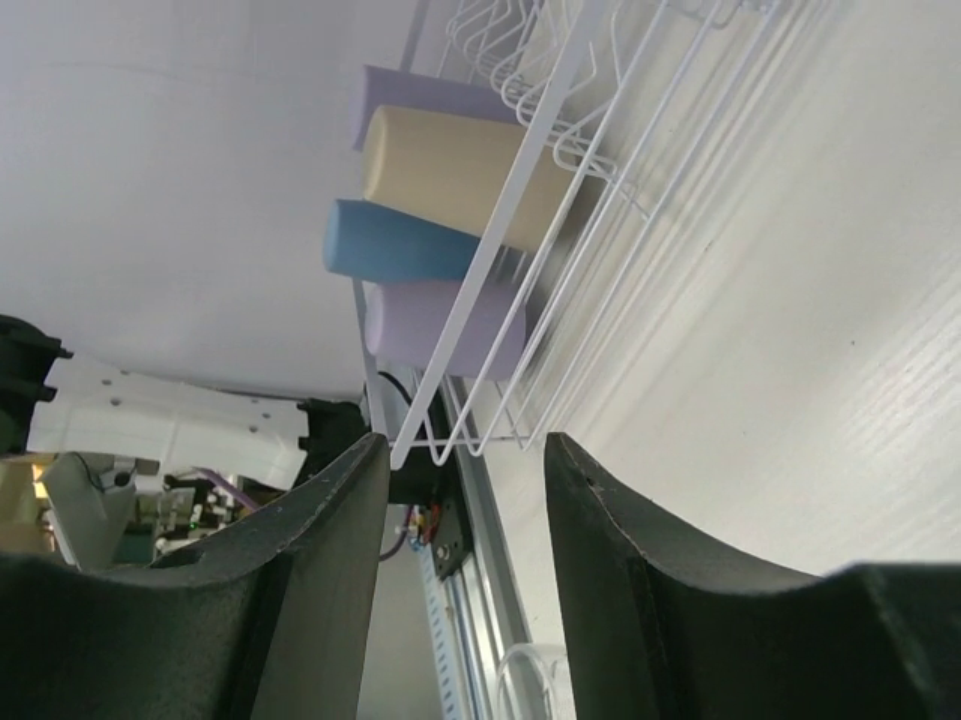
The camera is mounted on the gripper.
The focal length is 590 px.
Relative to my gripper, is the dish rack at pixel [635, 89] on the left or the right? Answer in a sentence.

In the photo, the dish rack at pixel [635, 89] is found to the right of the gripper.

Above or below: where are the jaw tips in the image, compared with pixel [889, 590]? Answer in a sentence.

The jaw tips appear above pixel [889, 590] in the image.

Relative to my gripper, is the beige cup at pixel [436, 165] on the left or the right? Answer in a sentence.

In the photo, the beige cup at pixel [436, 165] is found to the left of the gripper.

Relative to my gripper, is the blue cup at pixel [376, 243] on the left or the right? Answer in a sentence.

In the photo, the blue cup at pixel [376, 243] is found to the left of the gripper.

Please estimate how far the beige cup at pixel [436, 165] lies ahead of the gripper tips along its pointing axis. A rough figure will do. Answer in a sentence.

To be level with the beige cup at pixel [436, 165], the gripper must still advance 10 in.

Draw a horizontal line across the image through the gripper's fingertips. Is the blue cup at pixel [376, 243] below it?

No.

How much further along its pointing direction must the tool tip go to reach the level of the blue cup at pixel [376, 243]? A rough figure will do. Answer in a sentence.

Projected onto the approach axis, the distance from the fingertips to the blue cup at pixel [376, 243] comes to 12 in.

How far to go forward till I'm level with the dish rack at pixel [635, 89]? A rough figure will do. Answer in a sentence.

Depth-wise, along the approach, the dish rack at pixel [635, 89] lies in front of the fingers by 12 in.

